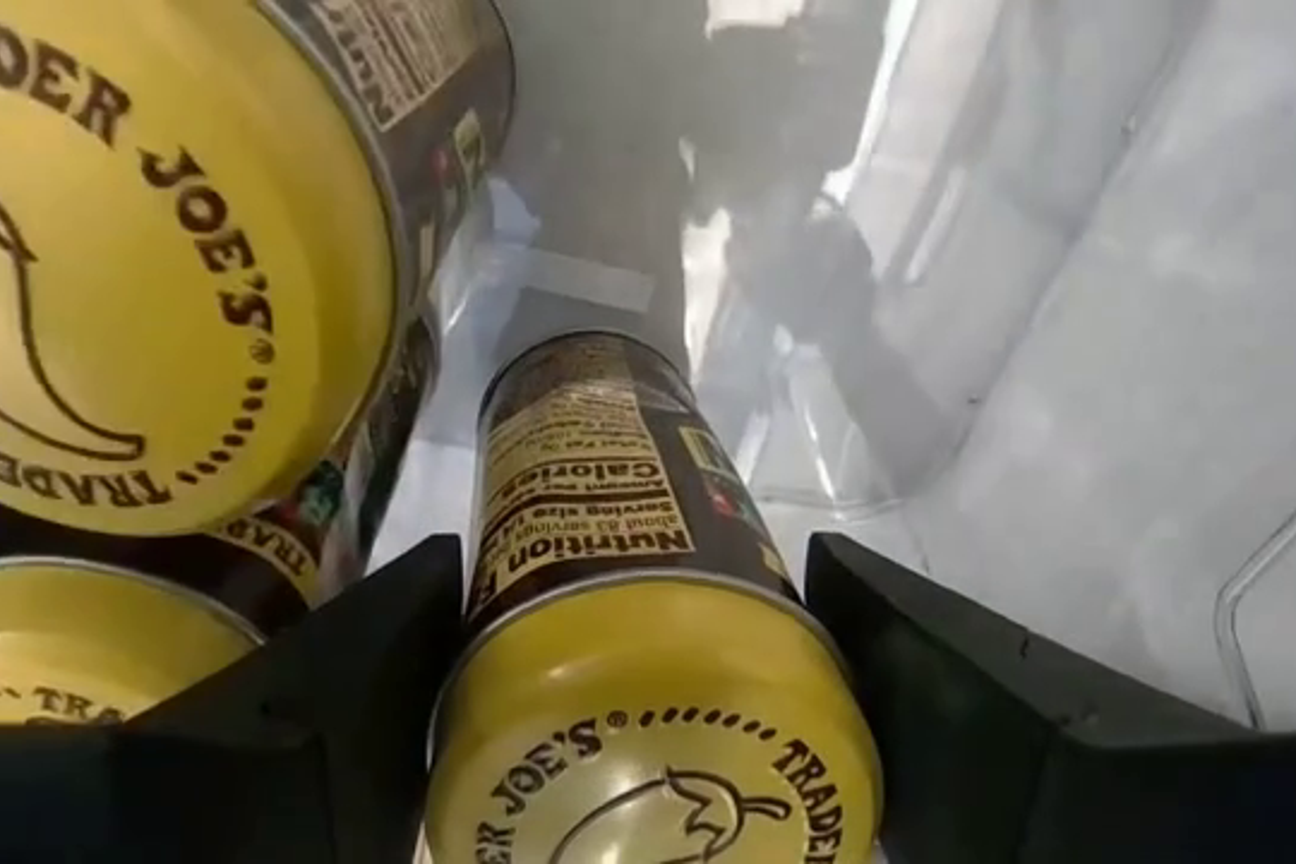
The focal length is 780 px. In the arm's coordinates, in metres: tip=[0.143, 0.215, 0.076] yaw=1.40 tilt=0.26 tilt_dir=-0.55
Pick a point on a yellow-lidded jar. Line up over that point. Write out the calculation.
Yellow-lidded jar: at (622, 649)
Going straight down, the gripper lands at: (647, 377)
Gap right in the image ≈ -0.002 m
Gap up in the image ≈ 0.021 m, ignoring height (the point only appears below the landing spot because of the viewpoint)
Image right, in the arm's axes = (cos(yaw), sin(yaw)) = (cos(1.40), sin(1.40)) = (0.170, 0.985)
Image up, in the arm's axes = (-sin(yaw), cos(yaw)) = (-0.985, 0.170)
Move = gap right * image right + gap up * image up = -0.002 * (0.170, 0.985) + 0.021 * (-0.985, 0.170) = (-0.021, 0.002) m
Target = tip + move = (0.143, 0.215) + (-0.021, 0.002) = (0.122, 0.217) m
Distance to move = sqrt((-0.021)^2 + 0.002^2) = 0.021 m
Lined up before moving (within 0.02 m)? 0.021 >= 0.02, so no
